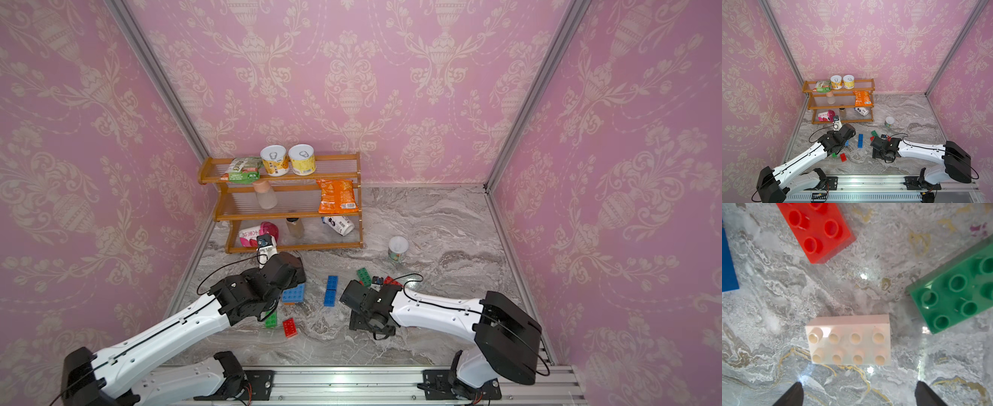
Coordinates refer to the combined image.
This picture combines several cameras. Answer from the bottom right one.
Where is the white brick located at (x=849, y=339) left-right relative to the gripper fingers, and how far? Answer in millimetres.
Answer:
Left by 7 millimetres.
Report the distance the green brick located at (x=978, y=278) lies ahead of the fingertips along the gripper's heading. Answer in millimetres.
Answer:
~17 millimetres.
What's the z-distance of the white brick located at (x=849, y=339) from the camera? Answer in millimetres.
Answer:
~103 millimetres.
Lateral shift needed to align the end effector with the red brick located at (x=813, y=218)? Answer in millimetres.
Answer:
Left by 28 millimetres.
Tell me if the tool tip is pointed at the green brick located at (x=978, y=278) with no more than 50 millimetres of miss.
Answer:
No.
Still short of the red brick located at (x=813, y=218) after the jaws advance 20 millimetres straight ahead?
Answer:
Yes.
From the gripper's perspective, how far above or below its aim is the white brick located at (x=849, y=339)? Answer in millimetres.
Answer:
Up by 24 millimetres.
